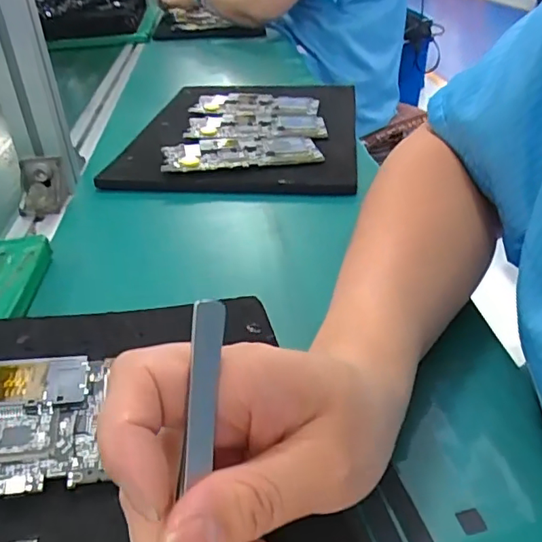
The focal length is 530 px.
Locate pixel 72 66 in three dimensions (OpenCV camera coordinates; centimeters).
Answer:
(-45.8, -47.2, 123.0)

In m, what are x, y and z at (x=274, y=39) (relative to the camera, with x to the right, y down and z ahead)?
(0.007, -0.495, 1.143)

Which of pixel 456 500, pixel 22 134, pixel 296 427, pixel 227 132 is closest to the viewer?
pixel 296 427

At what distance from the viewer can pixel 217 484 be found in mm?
154

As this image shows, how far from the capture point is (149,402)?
5.87 inches

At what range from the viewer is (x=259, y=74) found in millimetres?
1133

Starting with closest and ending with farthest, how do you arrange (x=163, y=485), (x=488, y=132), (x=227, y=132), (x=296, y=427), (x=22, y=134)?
(x=163, y=485)
(x=296, y=427)
(x=488, y=132)
(x=22, y=134)
(x=227, y=132)

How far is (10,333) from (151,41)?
1.027 m

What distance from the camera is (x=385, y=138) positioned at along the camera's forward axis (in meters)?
1.265

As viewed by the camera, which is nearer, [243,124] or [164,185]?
[164,185]

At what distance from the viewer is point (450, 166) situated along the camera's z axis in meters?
0.335

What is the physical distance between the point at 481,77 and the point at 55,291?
1.222ft

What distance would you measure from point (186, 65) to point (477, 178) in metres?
0.887

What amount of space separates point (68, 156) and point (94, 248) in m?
0.105

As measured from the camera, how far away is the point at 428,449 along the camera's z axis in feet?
0.836

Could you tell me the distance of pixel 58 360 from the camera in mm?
274

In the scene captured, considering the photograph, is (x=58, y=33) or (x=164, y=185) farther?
(x=58, y=33)

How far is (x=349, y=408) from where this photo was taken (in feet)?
0.591

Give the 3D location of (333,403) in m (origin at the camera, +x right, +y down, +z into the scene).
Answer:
(0.020, 0.044, 0.176)

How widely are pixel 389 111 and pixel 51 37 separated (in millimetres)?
788

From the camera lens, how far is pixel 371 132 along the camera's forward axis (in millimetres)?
1257

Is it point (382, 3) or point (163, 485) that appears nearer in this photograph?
point (163, 485)

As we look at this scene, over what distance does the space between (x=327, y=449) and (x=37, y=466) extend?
0.132 meters
